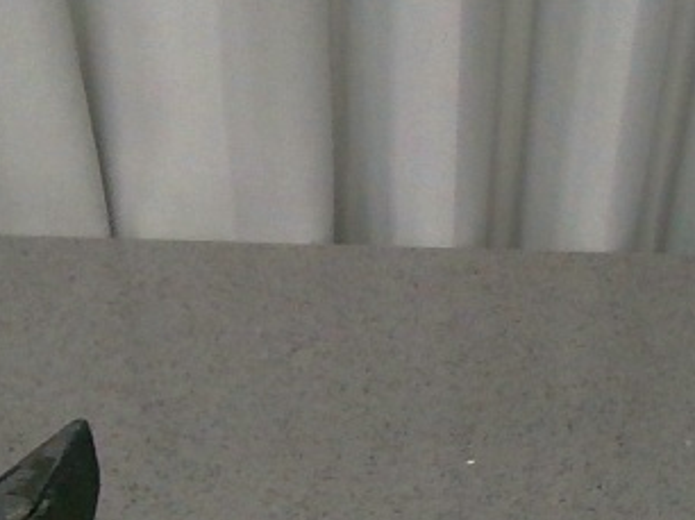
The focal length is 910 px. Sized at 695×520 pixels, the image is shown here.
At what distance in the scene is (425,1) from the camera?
59.7cm

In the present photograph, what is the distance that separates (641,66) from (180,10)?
318 mm

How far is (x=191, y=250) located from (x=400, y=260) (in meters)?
0.157

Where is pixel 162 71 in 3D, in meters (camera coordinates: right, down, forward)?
(-0.128, -0.131, 0.631)

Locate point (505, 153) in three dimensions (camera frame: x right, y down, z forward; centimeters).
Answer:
(12.1, -8.2, 68.9)

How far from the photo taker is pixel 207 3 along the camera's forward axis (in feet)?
1.948

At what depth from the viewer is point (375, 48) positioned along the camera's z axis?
0.634 m

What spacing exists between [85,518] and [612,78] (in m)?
0.593

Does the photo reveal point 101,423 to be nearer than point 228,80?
Yes

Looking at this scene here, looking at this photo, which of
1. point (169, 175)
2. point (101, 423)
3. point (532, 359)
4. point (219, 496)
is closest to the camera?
point (219, 496)

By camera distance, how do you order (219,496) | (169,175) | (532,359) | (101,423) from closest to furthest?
(219,496)
(101,423)
(532,359)
(169,175)

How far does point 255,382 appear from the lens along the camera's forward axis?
557 mm

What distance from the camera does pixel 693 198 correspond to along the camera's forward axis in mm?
709

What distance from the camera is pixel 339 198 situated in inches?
28.00

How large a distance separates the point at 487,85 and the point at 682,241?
22.4cm

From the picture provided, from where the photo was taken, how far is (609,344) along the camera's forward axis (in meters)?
0.585

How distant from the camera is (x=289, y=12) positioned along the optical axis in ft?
1.973

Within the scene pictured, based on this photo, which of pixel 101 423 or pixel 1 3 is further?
pixel 1 3

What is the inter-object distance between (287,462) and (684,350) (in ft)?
0.876

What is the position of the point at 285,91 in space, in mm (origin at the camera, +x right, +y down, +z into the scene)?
(-43, -117, 631)

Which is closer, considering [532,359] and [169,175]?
[532,359]

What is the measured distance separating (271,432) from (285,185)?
0.219 meters

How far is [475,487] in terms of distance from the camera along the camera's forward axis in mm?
480
